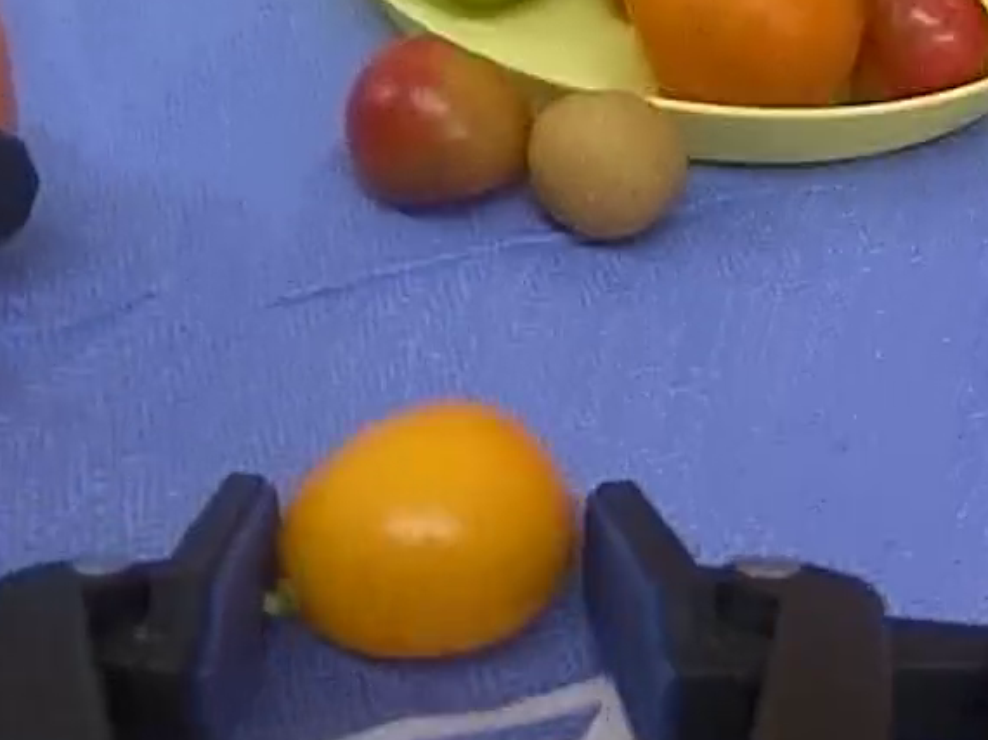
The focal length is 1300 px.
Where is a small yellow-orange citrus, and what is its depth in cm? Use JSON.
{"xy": [429, 532], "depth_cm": 12.7}
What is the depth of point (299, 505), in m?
0.136
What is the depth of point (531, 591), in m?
0.133
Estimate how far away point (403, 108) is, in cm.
21.7
